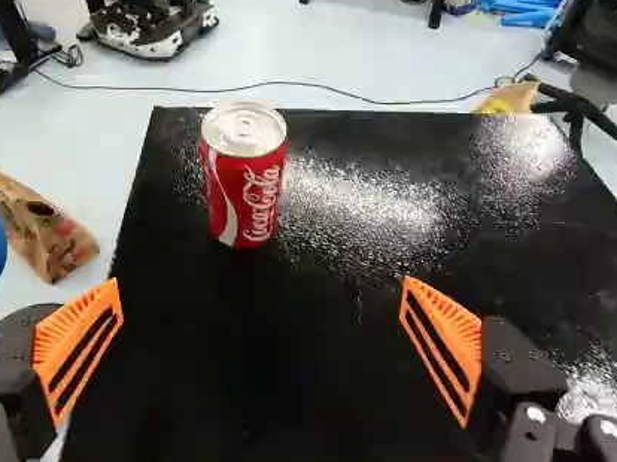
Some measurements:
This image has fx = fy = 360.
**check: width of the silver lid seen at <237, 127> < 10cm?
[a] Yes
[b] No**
a

